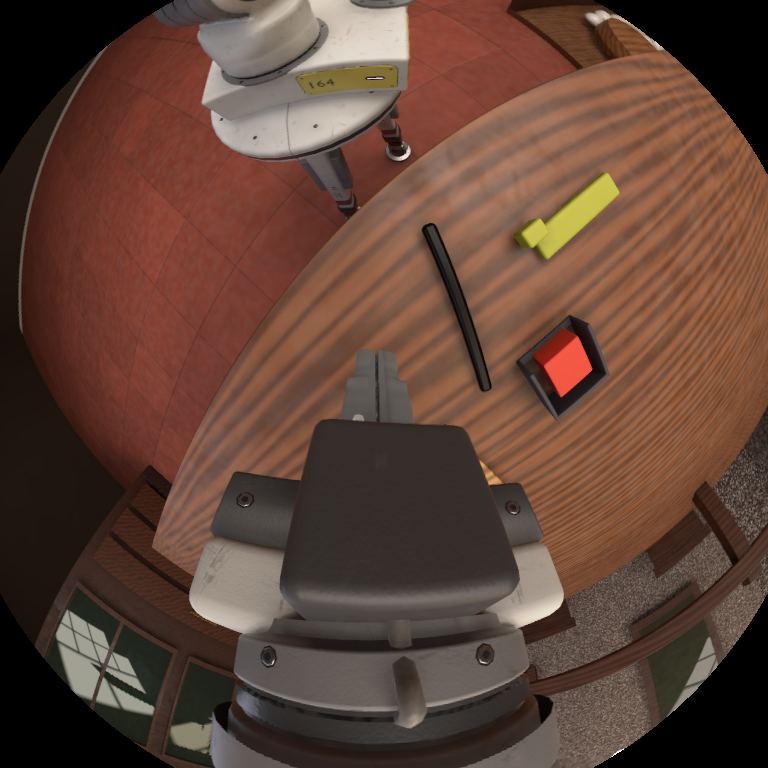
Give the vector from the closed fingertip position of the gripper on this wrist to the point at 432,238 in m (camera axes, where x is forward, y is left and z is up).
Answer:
(0.034, -0.048, 0.112)

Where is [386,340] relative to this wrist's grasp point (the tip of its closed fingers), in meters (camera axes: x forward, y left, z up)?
(0.094, -0.008, 0.029)

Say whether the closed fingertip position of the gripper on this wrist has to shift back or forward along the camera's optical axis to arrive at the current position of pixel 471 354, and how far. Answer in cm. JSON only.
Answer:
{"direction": "forward", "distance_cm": 8.2}

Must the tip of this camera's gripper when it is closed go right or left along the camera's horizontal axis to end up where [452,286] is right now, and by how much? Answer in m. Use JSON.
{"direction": "right", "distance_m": 0.067}

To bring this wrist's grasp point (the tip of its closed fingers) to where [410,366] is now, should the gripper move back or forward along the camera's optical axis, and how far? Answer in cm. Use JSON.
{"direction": "forward", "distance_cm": 10.5}

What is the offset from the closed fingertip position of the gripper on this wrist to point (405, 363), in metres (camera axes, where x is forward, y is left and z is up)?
(0.104, -0.028, 0.007)

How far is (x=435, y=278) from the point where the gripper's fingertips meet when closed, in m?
0.119

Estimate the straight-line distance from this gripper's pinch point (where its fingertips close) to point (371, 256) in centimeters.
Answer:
11.9

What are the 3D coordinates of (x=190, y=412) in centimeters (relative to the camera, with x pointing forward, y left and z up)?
(133.9, 121.4, -17.9)

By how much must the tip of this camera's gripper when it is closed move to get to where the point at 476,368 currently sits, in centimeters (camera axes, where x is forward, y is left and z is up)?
(8.8, -9.9, 0.2)

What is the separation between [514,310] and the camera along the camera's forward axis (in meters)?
0.239

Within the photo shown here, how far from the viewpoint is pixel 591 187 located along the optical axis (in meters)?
0.156

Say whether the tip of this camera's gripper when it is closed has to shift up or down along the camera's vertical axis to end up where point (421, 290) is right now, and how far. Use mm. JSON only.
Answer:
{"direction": "up", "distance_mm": 74}

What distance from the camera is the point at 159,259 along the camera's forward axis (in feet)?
3.011

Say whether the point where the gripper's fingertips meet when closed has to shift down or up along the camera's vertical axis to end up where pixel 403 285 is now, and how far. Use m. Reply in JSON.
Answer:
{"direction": "up", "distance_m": 0.079}

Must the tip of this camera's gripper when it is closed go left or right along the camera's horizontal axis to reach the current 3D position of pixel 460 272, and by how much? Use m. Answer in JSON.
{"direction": "right", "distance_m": 0.078}

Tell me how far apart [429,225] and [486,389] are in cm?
17.3

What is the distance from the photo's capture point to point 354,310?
0.249 m
